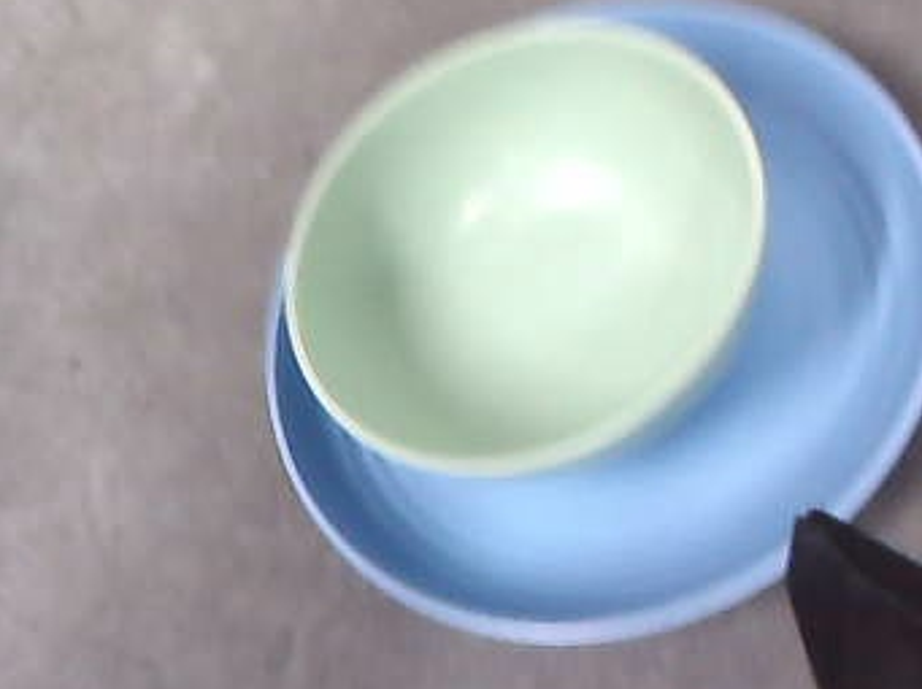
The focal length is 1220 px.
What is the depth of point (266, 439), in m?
0.41
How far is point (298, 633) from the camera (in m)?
0.37
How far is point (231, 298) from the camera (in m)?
0.44
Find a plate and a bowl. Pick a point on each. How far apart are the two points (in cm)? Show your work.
Plate: at (652, 536), depth ≈ 32.8 cm
Bowl: at (525, 244), depth ≈ 39.1 cm
Offset in the image plane ≈ 8.3 cm
Depth offset = 39.1 - 32.8 = 6.3 cm
Total distance = sqrt(offset in the image plane^2 + depth offset^2) = sqrt(8.3^2 + 6.3^2) = 10.4 cm
